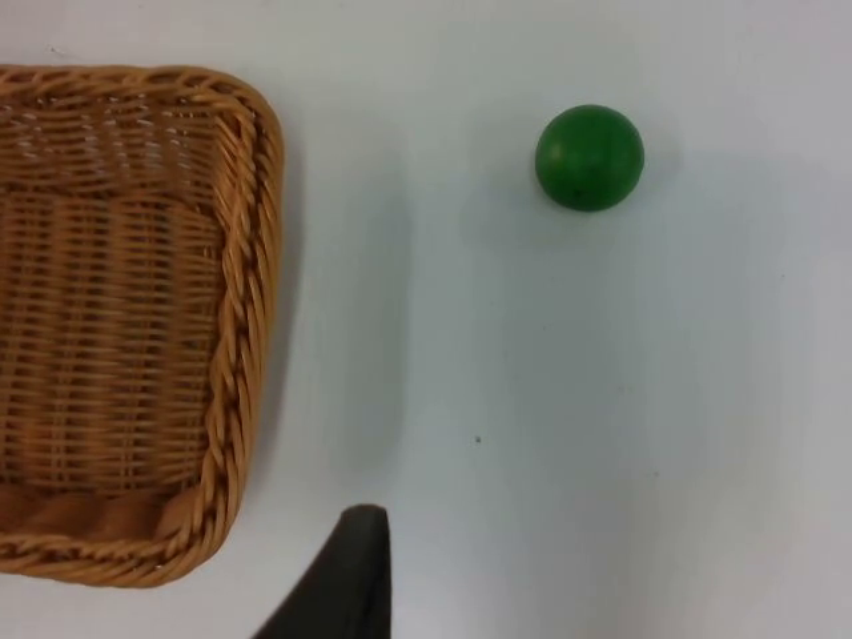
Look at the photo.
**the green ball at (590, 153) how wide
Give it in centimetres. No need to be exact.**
4

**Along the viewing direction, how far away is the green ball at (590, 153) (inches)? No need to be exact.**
13

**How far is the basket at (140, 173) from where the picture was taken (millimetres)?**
350

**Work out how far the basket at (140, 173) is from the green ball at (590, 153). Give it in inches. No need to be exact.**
7

